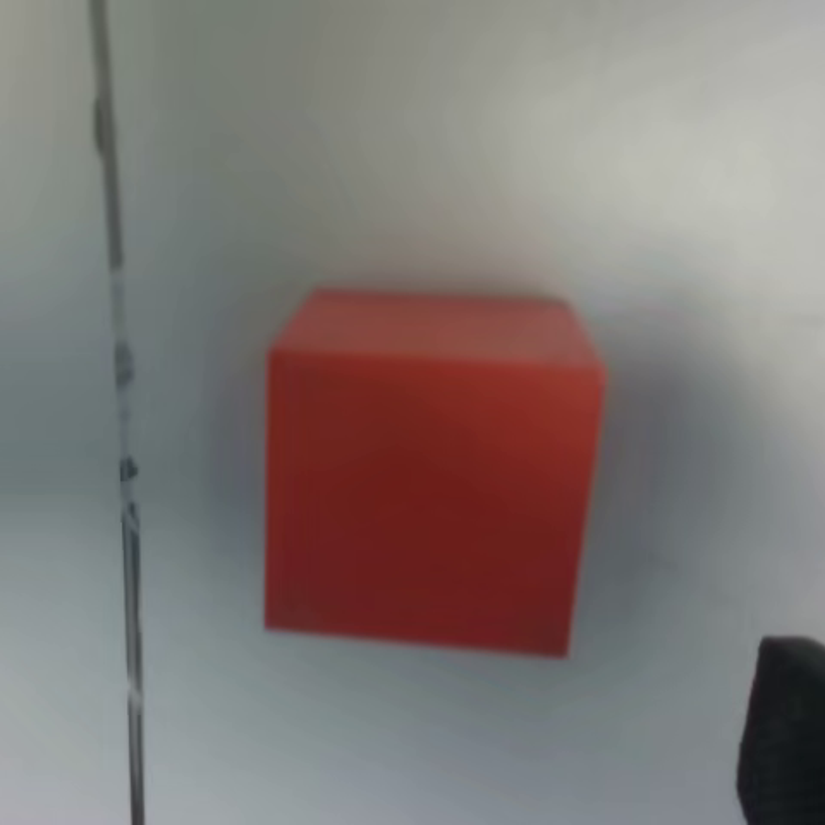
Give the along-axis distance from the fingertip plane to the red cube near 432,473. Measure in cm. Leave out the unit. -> 1.2
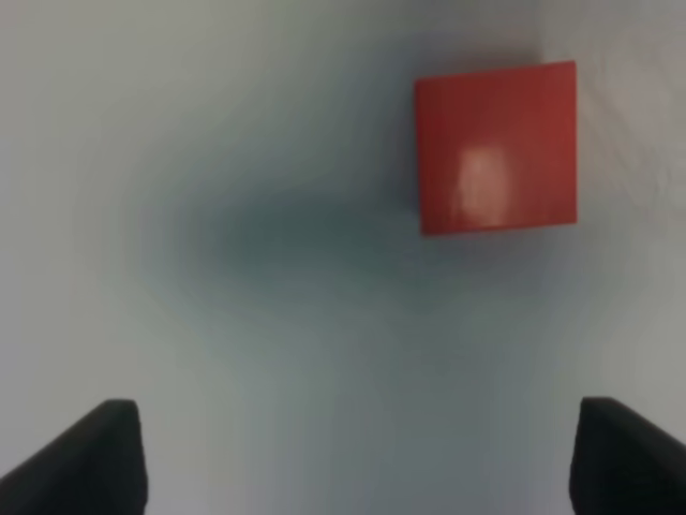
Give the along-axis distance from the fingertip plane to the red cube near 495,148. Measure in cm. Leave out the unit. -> 6.7
